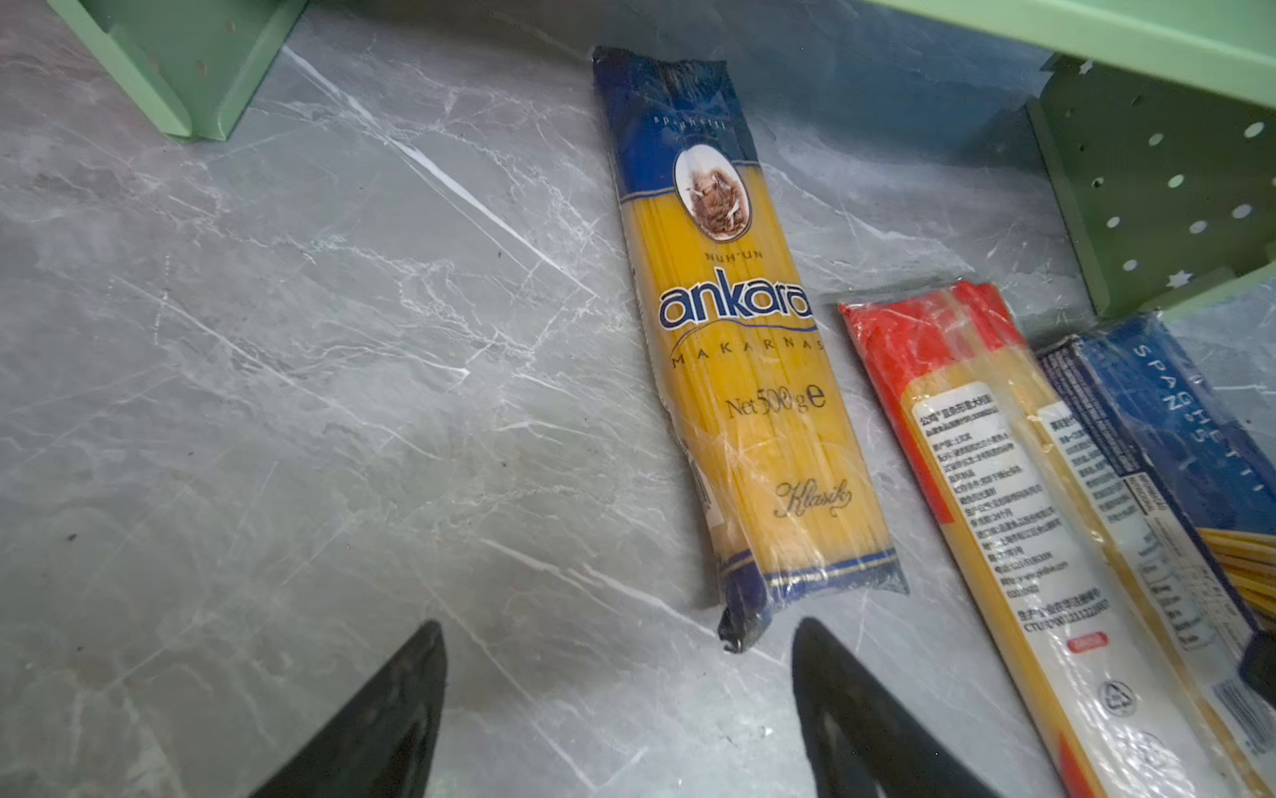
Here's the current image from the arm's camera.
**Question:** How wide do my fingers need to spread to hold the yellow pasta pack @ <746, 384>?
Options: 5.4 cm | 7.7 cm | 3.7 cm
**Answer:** 7.7 cm

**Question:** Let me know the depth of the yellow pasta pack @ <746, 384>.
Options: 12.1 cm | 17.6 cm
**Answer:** 17.6 cm

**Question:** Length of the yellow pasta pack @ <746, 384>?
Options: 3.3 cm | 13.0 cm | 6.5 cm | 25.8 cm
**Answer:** 25.8 cm

